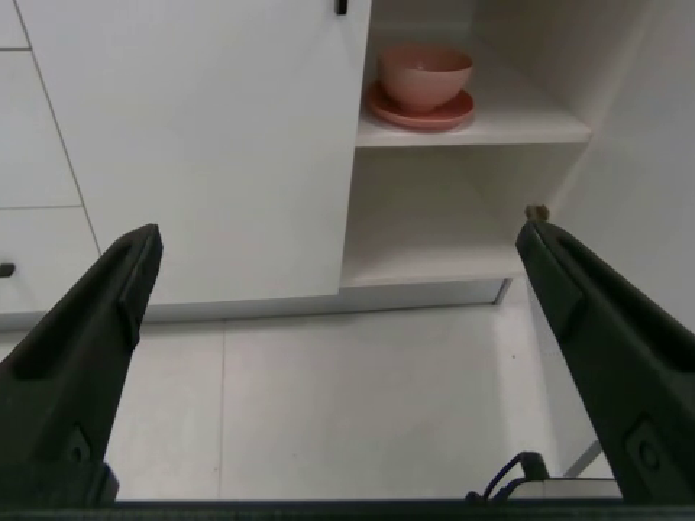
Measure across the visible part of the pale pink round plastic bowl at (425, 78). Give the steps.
Actual size ≈ 12.6 cm
Edges: (380, 78), (468, 78)
Size in pixels = 468 - 380 = 88 px
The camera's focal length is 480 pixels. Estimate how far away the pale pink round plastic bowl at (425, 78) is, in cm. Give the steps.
Distance from the camera = focal length × actual size / size in pixels = 480 × 12.6 / 88 = 68.7 cm
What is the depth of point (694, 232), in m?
0.583
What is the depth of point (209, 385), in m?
0.814
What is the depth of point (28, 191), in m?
0.641
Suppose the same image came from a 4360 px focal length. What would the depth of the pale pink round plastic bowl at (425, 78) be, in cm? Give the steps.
Distance from the camera = focal length × actual size / size in pixels = 4360 × 12.6 / 88 = 624.3 cm
